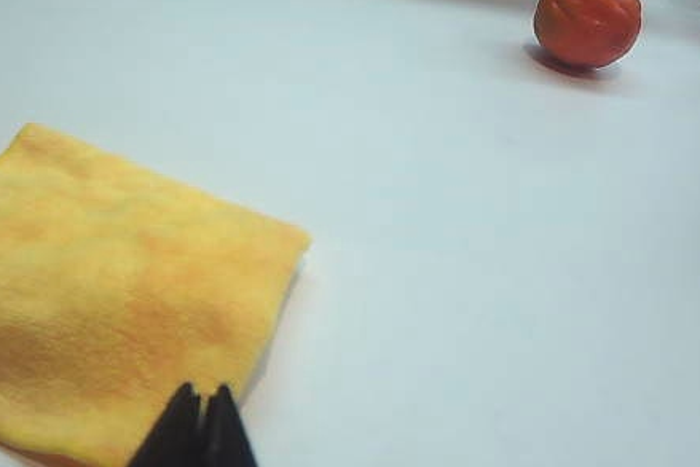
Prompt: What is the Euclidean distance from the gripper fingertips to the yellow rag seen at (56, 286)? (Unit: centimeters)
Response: Roughly 18.4 cm.

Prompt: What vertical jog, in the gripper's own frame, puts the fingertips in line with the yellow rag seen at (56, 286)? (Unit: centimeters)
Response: Down by 10.4 cm.

